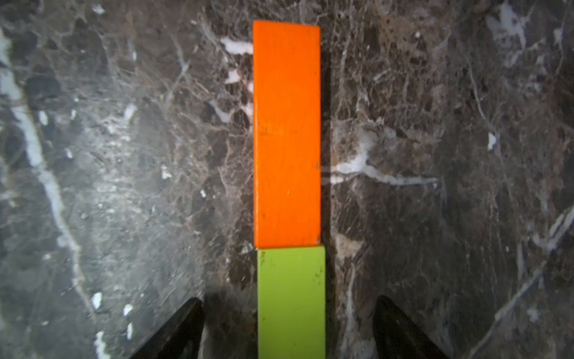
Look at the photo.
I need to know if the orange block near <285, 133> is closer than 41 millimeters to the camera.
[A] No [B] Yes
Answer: A
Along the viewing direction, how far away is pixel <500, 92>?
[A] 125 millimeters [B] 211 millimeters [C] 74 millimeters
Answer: A
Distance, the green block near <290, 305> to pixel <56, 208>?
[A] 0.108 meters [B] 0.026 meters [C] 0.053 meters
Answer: A
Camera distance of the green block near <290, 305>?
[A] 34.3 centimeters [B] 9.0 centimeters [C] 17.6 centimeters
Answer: B
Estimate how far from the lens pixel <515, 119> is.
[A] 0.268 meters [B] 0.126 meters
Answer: B
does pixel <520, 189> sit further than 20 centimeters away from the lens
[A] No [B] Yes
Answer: A
